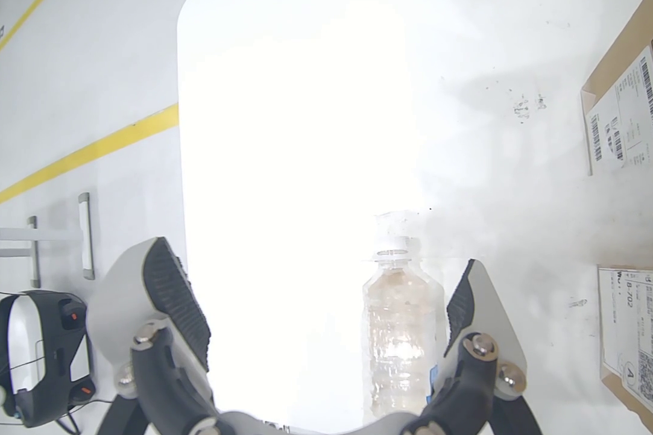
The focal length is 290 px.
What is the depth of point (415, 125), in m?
0.270
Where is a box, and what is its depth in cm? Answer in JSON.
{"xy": [623, 105], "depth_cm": 14.8}
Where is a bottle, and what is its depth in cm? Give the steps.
Location: (398, 323)
Endpoints: (363, 329), (435, 329)
Span in the image = 435 - 363 = 72 px
True span ≈ 6.9 cm
Distance = focal length × true span / span in the image = 290 × 6.9 / 72 = 27.8 cm
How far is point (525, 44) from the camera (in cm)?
23.0
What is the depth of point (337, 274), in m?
0.307
